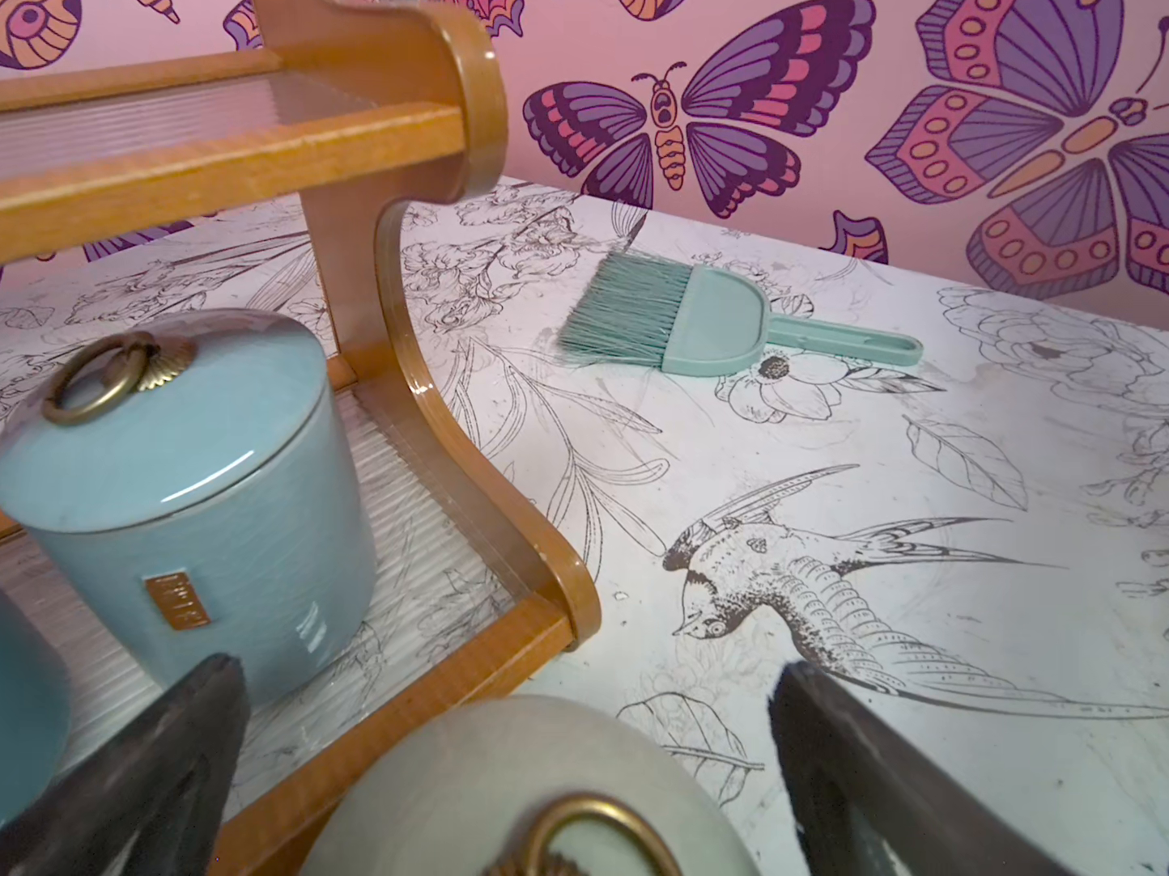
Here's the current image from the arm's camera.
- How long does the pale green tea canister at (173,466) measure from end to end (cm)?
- close to 10.9 centimeters
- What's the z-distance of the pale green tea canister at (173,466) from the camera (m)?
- The camera is 0.121 meters from the pale green tea canister at (173,466).
